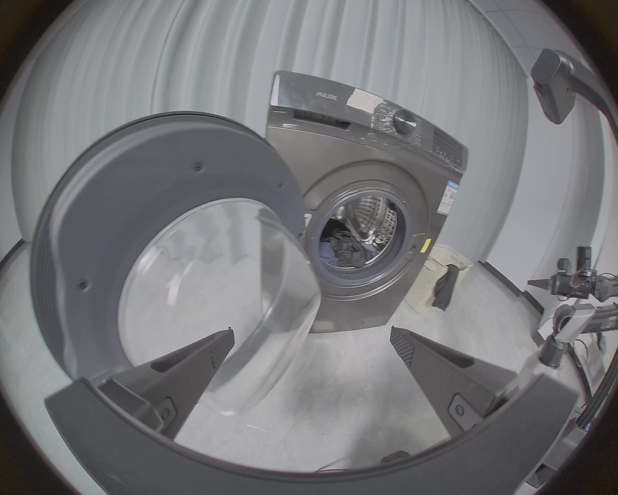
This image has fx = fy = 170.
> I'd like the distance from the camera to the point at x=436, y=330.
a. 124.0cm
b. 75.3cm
b
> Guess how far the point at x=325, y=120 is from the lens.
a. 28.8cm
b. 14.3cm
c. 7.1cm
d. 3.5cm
a
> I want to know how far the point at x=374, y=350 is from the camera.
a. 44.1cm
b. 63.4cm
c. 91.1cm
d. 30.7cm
b
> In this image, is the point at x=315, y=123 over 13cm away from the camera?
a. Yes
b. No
a
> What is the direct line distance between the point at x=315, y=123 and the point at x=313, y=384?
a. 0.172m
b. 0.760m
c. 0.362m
b
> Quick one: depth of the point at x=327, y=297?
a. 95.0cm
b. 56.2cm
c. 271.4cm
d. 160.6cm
b
